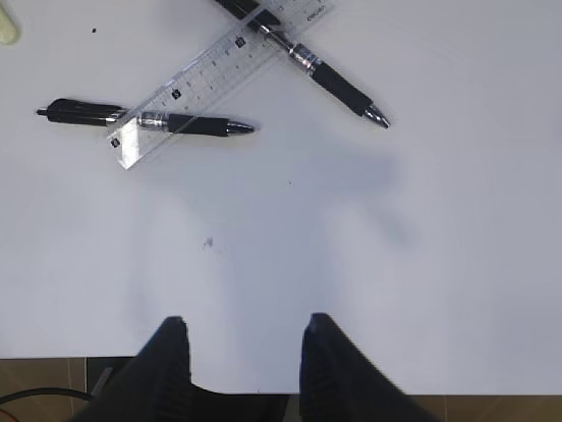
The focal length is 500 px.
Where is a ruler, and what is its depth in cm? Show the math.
Pixel: (242, 50)
Edges: (201, 54), (231, 91)
Size in pixels = √((231 − 201)² + (91 − 54)²) = 48 px
True size ≈ 2.9 cm
Distance = focal length × true size ÷ size in pixels = 500 × 2.9 ÷ 48 = 30.2 cm
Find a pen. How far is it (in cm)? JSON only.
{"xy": [266, 22], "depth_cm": 29.7}
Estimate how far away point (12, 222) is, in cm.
34.8
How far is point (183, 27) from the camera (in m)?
0.318
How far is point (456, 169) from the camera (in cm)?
28.6
